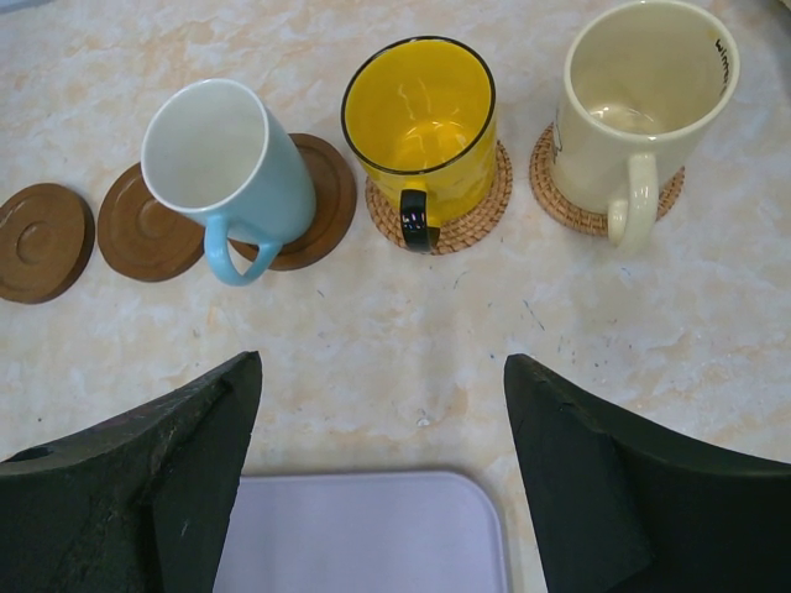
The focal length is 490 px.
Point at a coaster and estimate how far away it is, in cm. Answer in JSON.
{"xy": [321, 185], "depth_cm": 36.8}
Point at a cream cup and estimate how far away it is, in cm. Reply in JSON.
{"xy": [643, 87], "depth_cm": 29.2}
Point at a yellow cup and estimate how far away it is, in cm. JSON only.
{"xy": [420, 117], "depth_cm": 33.7}
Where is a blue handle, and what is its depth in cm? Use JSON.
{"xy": [218, 251], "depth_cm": 26.5}
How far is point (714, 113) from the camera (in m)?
0.22
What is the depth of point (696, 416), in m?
0.29
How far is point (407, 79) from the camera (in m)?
0.30
